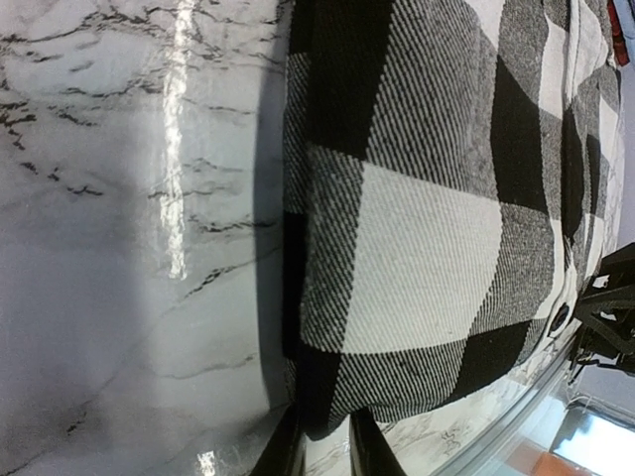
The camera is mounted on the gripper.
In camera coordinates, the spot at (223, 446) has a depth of 8 centimetres.
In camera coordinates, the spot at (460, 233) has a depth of 7 centimetres.
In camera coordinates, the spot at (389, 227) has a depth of 6 centimetres.
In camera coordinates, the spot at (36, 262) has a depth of 5 centimetres.
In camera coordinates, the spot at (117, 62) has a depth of 5 centimetres.
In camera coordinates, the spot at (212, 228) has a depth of 7 centimetres.
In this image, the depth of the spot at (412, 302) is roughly 7 centimetres.
